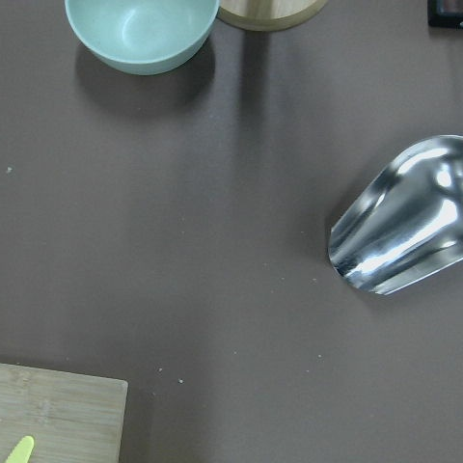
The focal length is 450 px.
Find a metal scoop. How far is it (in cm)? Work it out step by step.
Location: (429, 211)
Edge pixels: (396, 158), (447, 265)
Span in the image = √((447 - 396)² + (265 - 158)²) = 119 px
Real span ≈ 9.6 cm
Depth = focal length × real span / span in the image = 450 × 9.6 / 119 = 36.3 cm
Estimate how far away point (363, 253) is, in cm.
36.9
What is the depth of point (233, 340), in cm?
37.9
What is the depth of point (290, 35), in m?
0.430
